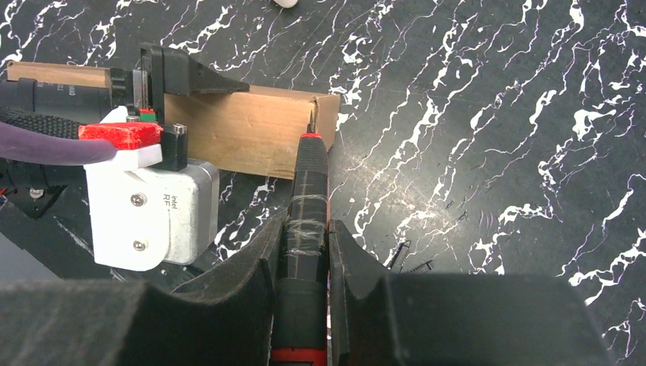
distance the point at (458, 101) and the point at (583, 247)
I need it in inches. No need to be exact. Return JSON.
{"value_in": 9}
the depth at the point at (201, 319)? I need it in inches. No need to be exact. Return JSON.
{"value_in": 2}
Of the point at (100, 33) and the point at (617, 320), which one is farther from the camera? Return JSON.
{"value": "point at (100, 33)"}
Compared with the point at (180, 154), is the point at (176, 45) farther from the camera? Return JSON.
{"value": true}
distance from the point at (180, 154) to the point at (176, 45)? I need it in inches. No need to be exact. Return JSON.
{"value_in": 16}
What's the depth of the point at (458, 101) in this frame? I need it in inches. No need to be exact. Return JSON.
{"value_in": 17}
What's the depth to the point at (583, 247)? I need it in inches. No need to be exact. Return JSON.
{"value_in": 16}
